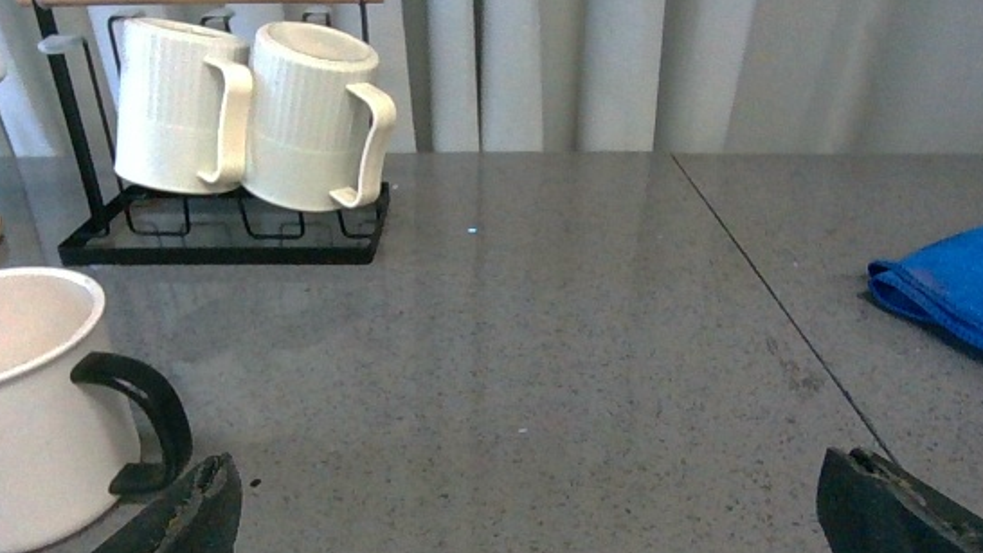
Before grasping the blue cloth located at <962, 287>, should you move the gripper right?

yes

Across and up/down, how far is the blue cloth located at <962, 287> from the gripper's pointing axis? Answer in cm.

Go 28.1 cm to the right and 12.1 cm down.

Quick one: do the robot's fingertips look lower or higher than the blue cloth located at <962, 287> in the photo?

The robot's fingertips are lower in the photo.

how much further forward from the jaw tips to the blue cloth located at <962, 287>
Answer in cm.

27.9 cm more.

